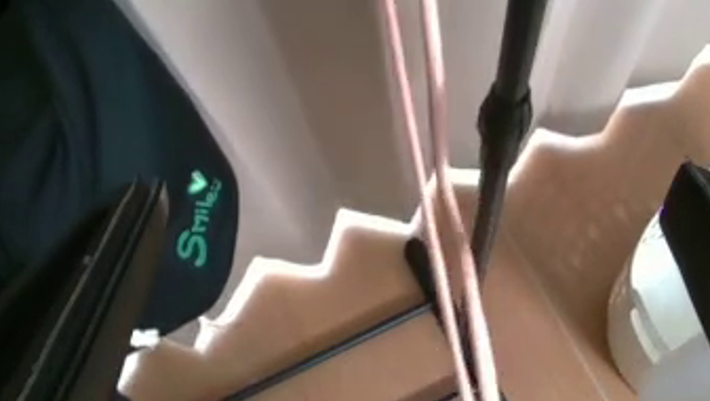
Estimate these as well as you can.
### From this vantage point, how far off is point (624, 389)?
1164 mm.

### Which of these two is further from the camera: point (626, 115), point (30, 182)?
Point (626, 115).

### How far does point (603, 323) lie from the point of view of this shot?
1216 mm.

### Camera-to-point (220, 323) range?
1274 mm.

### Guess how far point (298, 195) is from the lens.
1054 mm.

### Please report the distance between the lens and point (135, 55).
529 mm.

